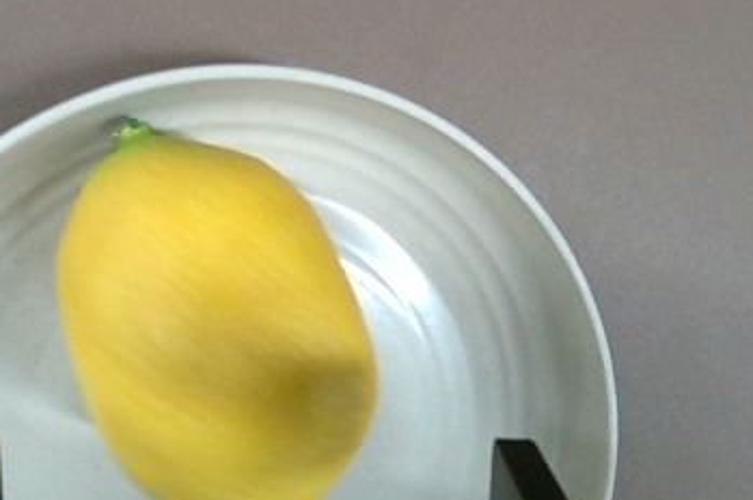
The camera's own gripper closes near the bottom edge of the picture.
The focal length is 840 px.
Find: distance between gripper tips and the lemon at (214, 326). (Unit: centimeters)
3.6 centimeters.
